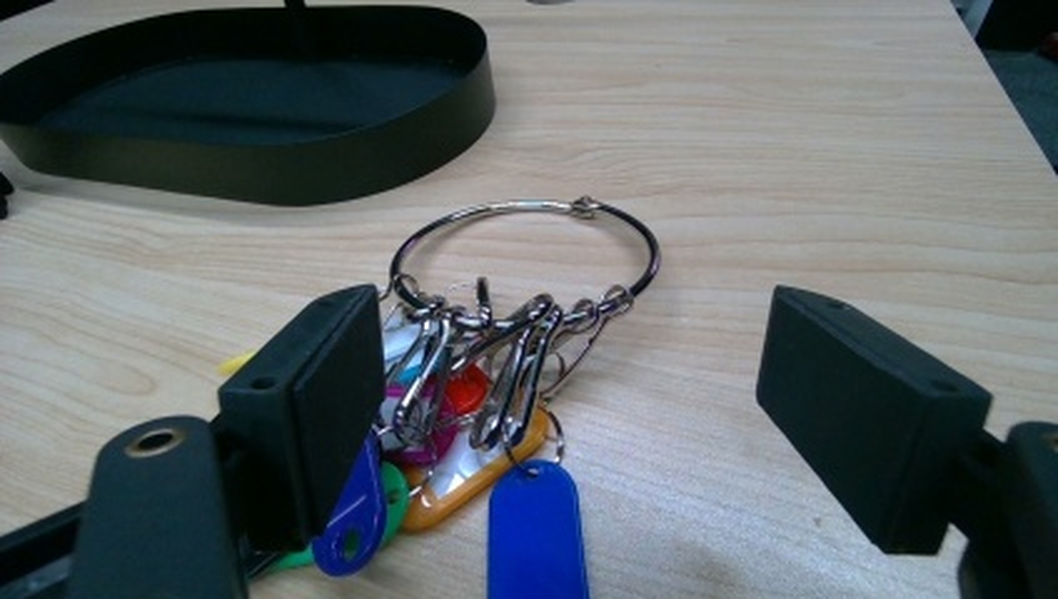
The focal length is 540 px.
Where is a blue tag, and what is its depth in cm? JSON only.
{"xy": [537, 567], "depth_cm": 11.5}
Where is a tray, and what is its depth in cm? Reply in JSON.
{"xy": [293, 106], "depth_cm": 31.0}
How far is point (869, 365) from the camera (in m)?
0.071
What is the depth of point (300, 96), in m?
0.318
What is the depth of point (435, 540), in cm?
12.7
